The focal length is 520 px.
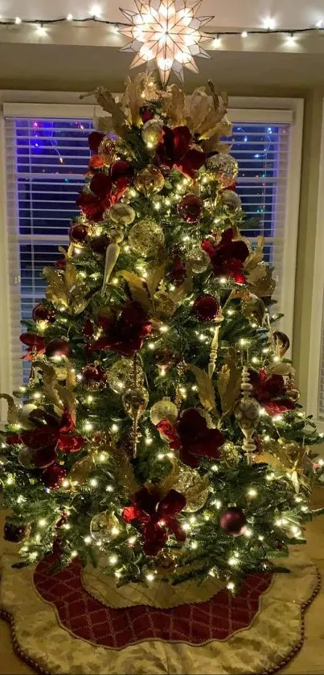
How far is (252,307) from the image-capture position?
177 centimetres

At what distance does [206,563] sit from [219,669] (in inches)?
11.9

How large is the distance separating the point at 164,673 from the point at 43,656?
38 cm

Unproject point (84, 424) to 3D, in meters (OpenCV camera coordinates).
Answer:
(-0.27, 0.30, 1.79)

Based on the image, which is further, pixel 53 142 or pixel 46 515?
pixel 53 142

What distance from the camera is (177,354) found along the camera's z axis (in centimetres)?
169

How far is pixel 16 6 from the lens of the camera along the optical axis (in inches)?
88.9

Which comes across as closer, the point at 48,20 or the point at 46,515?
the point at 46,515

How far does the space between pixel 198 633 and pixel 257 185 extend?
220cm

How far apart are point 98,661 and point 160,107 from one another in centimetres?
181

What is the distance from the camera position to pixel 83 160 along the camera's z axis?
2803mm

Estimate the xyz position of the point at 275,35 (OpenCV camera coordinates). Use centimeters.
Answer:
(53, -142, 244)

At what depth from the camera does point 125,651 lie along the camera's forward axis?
5.35 ft

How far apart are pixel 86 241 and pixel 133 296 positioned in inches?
17.1

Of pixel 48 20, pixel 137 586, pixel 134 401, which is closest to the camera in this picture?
pixel 134 401

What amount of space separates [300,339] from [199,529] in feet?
4.84

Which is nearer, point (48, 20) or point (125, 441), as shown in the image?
point (125, 441)

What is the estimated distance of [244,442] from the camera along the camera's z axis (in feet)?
5.37

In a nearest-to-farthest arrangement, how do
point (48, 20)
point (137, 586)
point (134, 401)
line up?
point (134, 401) → point (137, 586) → point (48, 20)

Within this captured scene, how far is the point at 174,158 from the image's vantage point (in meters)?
1.68

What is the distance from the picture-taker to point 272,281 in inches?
71.8

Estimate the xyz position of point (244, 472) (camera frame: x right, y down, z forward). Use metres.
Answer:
(0.27, 0.44, 1.70)

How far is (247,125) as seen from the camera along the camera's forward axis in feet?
9.18
